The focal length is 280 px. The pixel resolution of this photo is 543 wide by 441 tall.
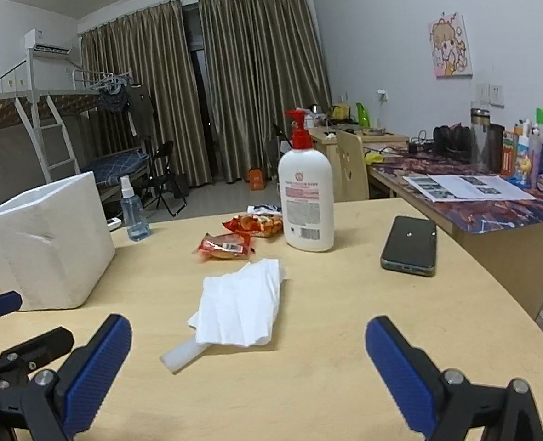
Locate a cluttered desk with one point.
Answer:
[514,216]

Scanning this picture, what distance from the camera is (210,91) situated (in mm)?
3307

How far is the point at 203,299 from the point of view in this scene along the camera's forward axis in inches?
11.75

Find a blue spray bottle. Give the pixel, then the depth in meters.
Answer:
(135, 212), 0.498 meters

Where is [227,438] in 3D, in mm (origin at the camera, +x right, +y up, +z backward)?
(-29, -158, -158)

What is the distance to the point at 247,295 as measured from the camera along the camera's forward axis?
28.7cm

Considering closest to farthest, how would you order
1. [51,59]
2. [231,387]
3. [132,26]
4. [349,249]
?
[231,387]
[349,249]
[51,59]
[132,26]

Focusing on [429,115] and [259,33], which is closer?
[429,115]

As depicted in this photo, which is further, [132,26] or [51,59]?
[132,26]

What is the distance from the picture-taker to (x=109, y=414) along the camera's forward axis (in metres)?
0.17

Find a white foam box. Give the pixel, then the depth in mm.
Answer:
[47, 239], 270 mm

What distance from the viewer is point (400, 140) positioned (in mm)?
1571

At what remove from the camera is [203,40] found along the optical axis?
3038 mm

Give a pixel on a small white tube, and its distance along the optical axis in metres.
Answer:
(180, 354), 0.231 metres

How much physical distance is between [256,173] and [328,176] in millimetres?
2958

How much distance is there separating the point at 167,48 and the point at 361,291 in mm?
3877

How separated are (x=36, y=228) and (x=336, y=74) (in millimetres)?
3221

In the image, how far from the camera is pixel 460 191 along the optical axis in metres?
0.57

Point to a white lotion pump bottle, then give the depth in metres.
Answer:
(307, 203), 0.376 metres

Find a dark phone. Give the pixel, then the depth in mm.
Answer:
(408, 245), 364 mm

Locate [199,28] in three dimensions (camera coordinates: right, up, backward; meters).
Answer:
(-0.904, 2.612, -3.076)

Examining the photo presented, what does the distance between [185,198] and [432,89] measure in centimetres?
291.9

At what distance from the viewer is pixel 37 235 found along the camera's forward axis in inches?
10.37
